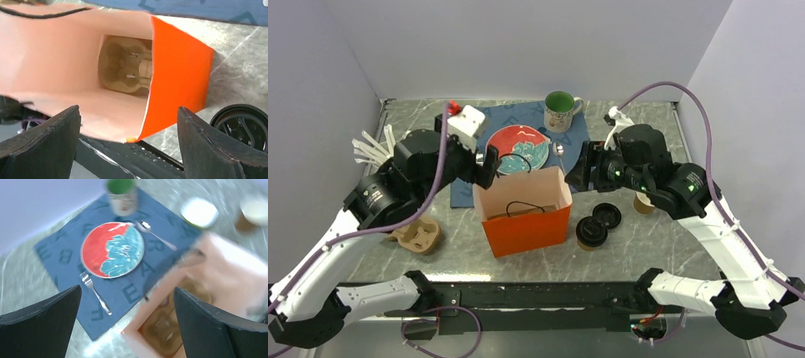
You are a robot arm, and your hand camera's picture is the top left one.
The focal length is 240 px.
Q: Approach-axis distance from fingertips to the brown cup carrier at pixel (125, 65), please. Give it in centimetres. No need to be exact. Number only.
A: 25
